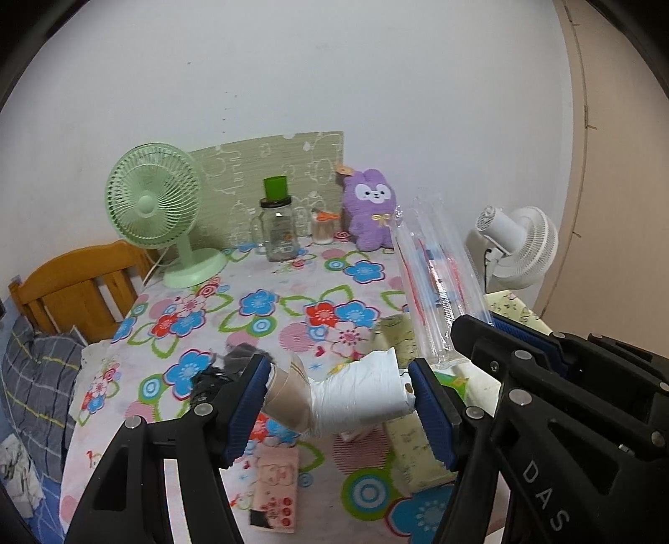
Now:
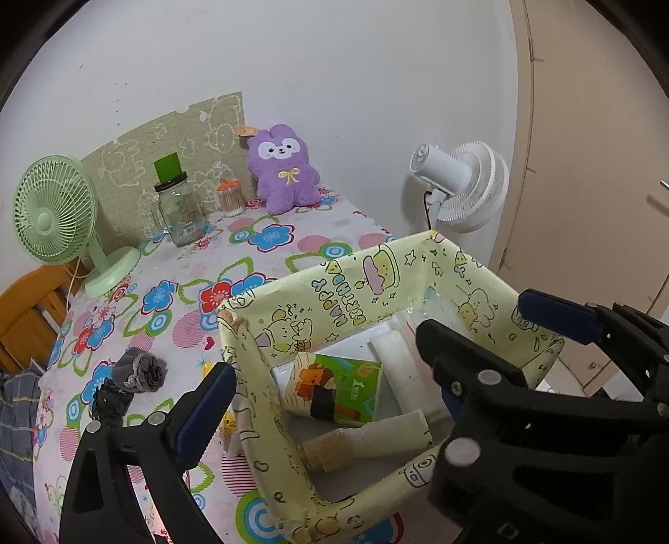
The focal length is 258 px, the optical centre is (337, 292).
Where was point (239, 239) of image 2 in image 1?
[334, 267]
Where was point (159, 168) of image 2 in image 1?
[267, 186]
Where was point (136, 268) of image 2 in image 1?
[224, 271]
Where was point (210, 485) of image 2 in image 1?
[320, 465]
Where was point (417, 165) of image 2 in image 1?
[483, 225]
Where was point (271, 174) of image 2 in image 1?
[366, 215]
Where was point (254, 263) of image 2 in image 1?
[352, 292]
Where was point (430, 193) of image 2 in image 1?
[490, 250]
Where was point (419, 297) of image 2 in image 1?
hidden
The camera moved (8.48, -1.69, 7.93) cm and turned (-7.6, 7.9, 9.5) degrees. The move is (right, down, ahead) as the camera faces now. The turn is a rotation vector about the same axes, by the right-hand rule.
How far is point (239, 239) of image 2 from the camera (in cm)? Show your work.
Same point in image 1: (334, 267)
Lens distortion: too large to triangulate
Depth ≈ 43.6 cm
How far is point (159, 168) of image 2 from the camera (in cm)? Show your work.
Same point in image 1: (267, 186)
Lens distortion: too large to triangulate
Depth ≈ 35.1 cm
